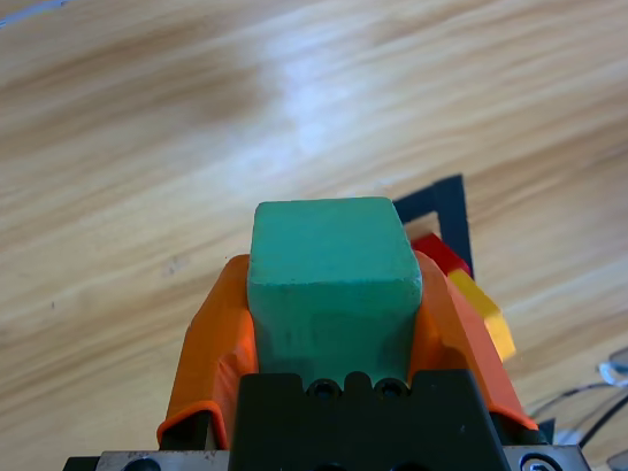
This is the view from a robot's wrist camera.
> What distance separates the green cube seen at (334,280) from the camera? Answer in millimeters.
107 millimeters
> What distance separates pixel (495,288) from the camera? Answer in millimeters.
335 millimeters
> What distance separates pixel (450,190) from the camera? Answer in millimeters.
281 millimeters
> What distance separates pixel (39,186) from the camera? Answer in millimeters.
217 millimeters
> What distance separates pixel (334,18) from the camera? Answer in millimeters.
216 millimeters
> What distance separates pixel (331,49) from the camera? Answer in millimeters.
223 millimeters
